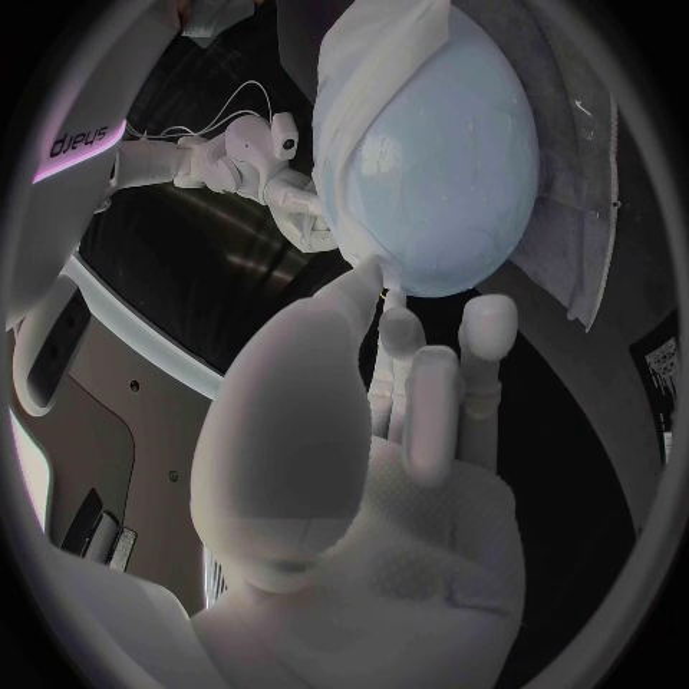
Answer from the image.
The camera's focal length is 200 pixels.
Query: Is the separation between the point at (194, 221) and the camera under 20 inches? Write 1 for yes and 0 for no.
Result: 0
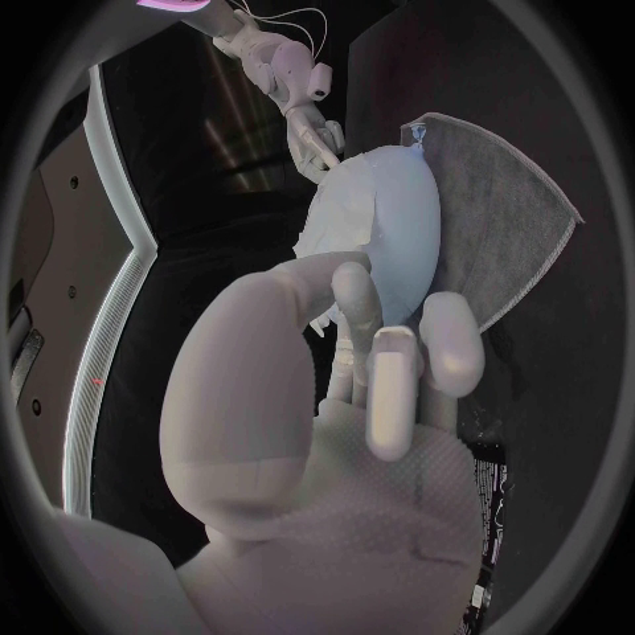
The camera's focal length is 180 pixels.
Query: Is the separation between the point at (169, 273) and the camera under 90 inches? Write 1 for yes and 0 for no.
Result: 1
